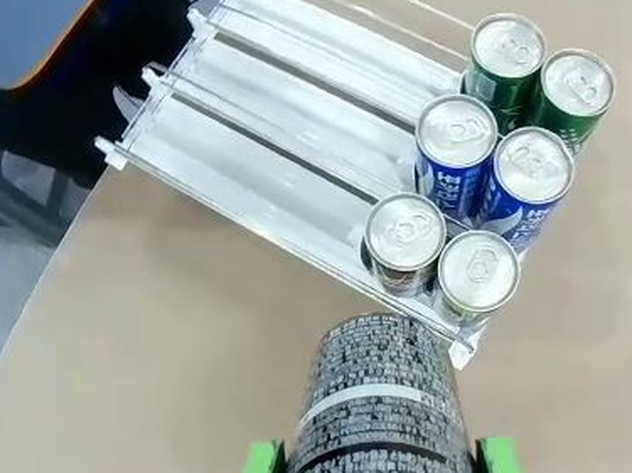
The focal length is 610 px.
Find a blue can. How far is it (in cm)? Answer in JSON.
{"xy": [533, 174], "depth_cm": 36.6}
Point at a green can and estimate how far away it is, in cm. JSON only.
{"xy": [577, 86], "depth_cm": 37.6}
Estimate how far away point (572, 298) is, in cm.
49.4
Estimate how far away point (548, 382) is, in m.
0.484
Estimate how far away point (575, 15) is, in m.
0.538
